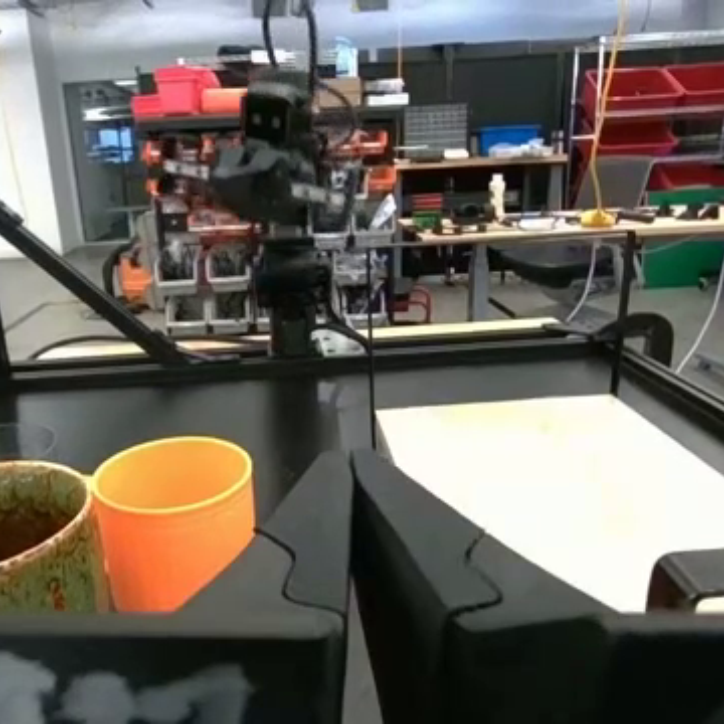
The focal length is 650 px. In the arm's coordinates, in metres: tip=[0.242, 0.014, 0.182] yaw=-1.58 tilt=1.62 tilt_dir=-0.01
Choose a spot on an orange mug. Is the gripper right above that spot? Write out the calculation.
Orange mug: at (173, 483)
Spot straight below the gripper: below the image
Offset right in the image ≈ -0.086 m
Offset up in the image ≈ 0.249 m
Image right, in the arm's axes = (cos(yaw), sin(yaw)) = (cos(-1.58), sin(-1.58)) = (-0.009, -1.000)
Image up, in the arm's axes = (-sin(yaw), cos(yaw)) = (1.000, -0.009)
Move = offset right × image right + offset up × image up = -0.086 × (-0.009, -1.000) + 0.249 × (1.000, -0.009) = (0.250, 0.084) m
Goal = tip + move = (0.242, 0.014) + (0.250, 0.084) = (0.492, 0.098) m
Distance to move = √(0.250² + 0.084²) = 0.264 m
Lined up (within 0.02 m)? 0.264 ≥ 0.02, so no
